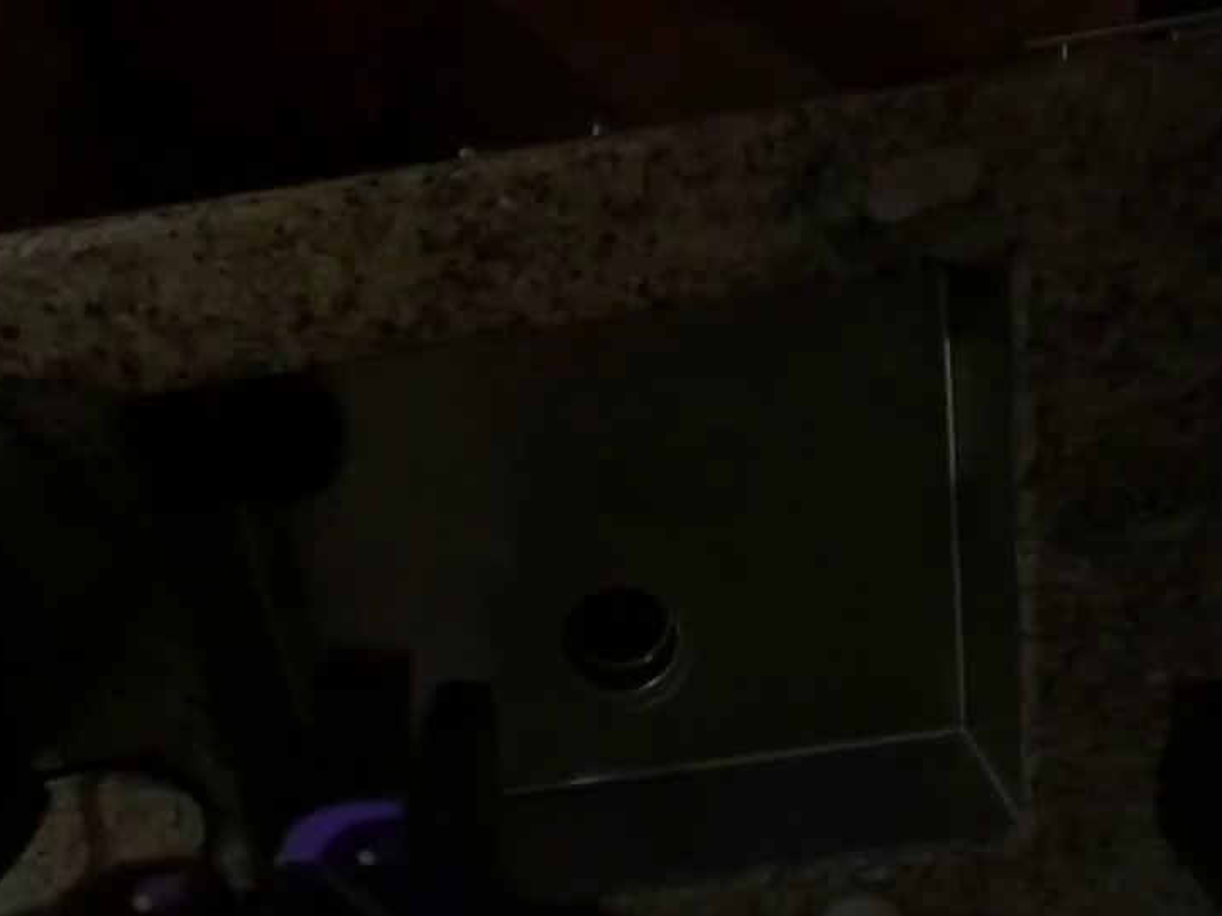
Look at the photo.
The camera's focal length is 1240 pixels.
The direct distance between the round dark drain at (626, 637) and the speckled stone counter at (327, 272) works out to 15.0 inches.
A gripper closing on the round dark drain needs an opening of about 3.3 inches.
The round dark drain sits 37.5 inches from the camera.
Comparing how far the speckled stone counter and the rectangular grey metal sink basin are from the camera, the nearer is the speckled stone counter.
